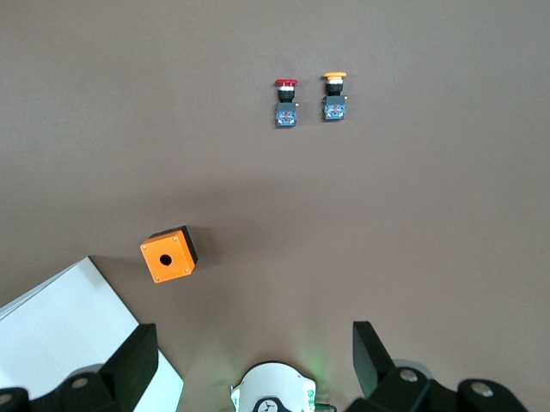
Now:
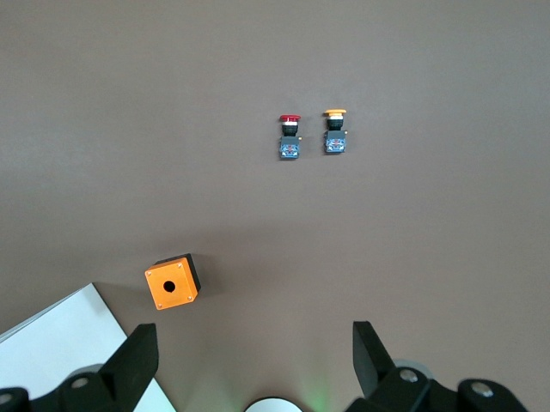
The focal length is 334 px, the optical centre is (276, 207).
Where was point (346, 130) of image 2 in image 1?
[346, 95]
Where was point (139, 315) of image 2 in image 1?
[138, 287]
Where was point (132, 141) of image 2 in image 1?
[119, 109]
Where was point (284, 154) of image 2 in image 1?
[280, 122]
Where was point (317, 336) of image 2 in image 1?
[315, 304]
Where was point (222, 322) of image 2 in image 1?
[220, 292]
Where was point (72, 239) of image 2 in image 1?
[64, 212]
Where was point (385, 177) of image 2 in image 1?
[386, 144]
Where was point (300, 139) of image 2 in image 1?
[297, 105]
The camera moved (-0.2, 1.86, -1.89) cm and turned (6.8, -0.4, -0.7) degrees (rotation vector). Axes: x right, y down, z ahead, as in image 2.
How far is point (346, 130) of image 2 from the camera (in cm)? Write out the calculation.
In image 1: (346, 95)
Lens distortion: small
Without the rotation = (346, 95) rotated by (-6.8, 0.4, 0.7) degrees = (347, 138)
Parallax in y = 138 - 130 = 8 px, too small to triangulate
Depth ~ 62.6 cm
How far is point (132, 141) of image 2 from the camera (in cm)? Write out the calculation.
In image 1: (119, 109)
Lens distortion: small
Without the rotation = (119, 109) rotated by (-6.8, 0.4, 0.7) degrees = (127, 149)
Parallax in y = 149 - 141 = 8 px, too small to triangulate
Depth ~ 63.1 cm
